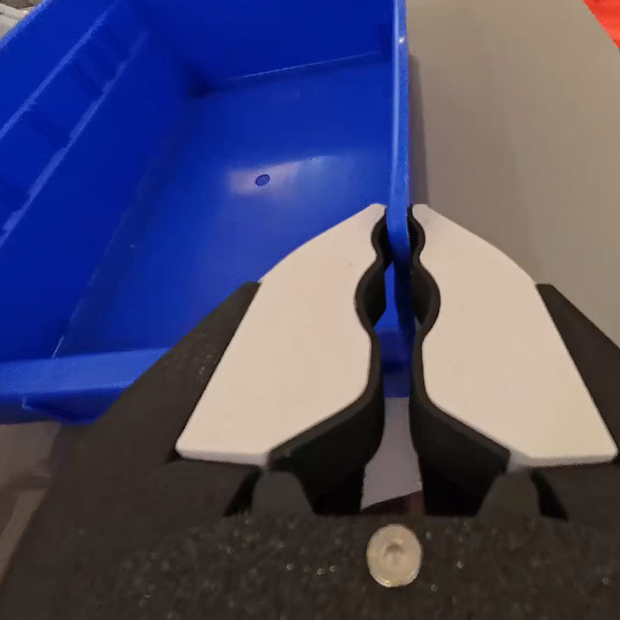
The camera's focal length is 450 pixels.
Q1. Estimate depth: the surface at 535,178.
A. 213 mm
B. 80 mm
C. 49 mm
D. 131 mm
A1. A

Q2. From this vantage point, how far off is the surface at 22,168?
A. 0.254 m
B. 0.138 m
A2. A

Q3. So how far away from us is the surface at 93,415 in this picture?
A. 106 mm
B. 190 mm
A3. B

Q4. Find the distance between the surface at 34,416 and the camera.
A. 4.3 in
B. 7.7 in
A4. B

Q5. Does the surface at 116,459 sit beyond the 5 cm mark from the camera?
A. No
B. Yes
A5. B

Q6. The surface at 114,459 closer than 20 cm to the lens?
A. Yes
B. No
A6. A

